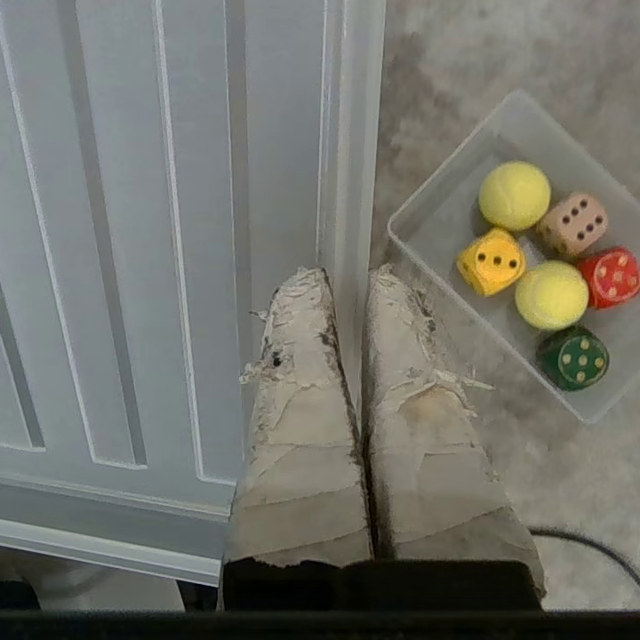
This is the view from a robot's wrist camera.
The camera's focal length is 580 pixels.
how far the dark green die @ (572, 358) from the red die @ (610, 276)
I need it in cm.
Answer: roughly 8.1 centimeters
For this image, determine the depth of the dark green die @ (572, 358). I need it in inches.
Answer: That's 20.5 inches.
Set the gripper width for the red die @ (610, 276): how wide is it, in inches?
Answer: Close to 1.9 inches.
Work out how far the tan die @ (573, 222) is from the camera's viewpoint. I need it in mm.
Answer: That's 524 millimeters.
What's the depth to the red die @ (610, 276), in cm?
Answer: That's 51.7 centimeters.
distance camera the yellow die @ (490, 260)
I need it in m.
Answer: Somewhere near 0.526 meters.
